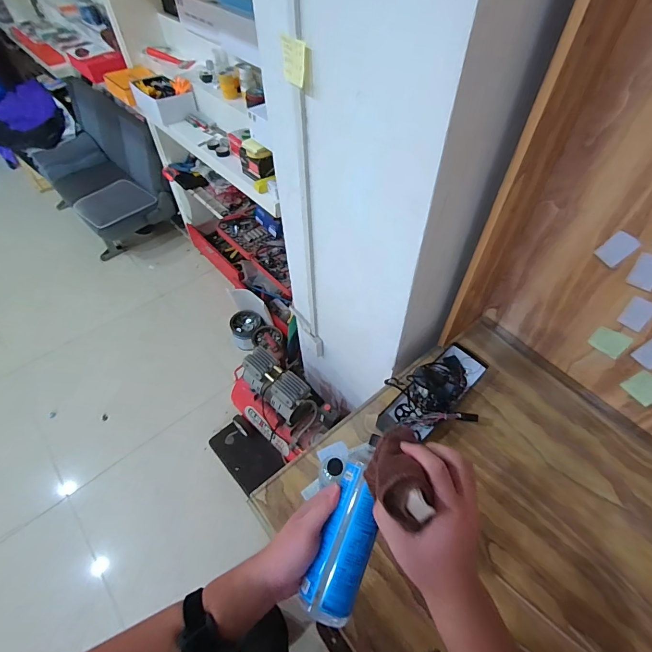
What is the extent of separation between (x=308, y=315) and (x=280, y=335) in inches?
24.91

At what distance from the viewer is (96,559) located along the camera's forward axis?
5.223ft

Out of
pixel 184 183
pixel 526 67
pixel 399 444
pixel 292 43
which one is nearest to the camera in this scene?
pixel 399 444

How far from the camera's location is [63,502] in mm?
1621

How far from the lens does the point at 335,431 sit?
3.208 ft

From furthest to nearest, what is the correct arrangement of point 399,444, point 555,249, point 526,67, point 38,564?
point 38,564, point 555,249, point 526,67, point 399,444

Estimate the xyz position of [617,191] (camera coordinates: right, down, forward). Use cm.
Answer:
(60.6, -27.9, 74.0)

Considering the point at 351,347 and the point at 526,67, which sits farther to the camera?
the point at 351,347

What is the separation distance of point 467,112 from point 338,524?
61.9cm

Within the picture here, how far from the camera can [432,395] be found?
100.0 cm

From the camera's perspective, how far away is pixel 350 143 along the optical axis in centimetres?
75.6

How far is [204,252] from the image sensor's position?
2.426 meters

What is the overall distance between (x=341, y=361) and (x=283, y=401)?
0.248 metres

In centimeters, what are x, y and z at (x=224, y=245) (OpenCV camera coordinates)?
(-64.9, -51.8, 238.9)

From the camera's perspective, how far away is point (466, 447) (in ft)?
3.216

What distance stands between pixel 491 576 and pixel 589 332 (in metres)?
0.636

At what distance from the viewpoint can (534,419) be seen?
1050 mm

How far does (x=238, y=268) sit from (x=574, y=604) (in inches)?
80.66

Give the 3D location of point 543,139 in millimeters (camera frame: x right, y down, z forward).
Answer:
(407, -348, 669)

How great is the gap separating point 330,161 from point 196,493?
1.518 metres

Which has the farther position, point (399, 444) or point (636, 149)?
point (636, 149)

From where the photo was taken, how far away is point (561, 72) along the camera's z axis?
1.825 ft

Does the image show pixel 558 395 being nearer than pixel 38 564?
Yes
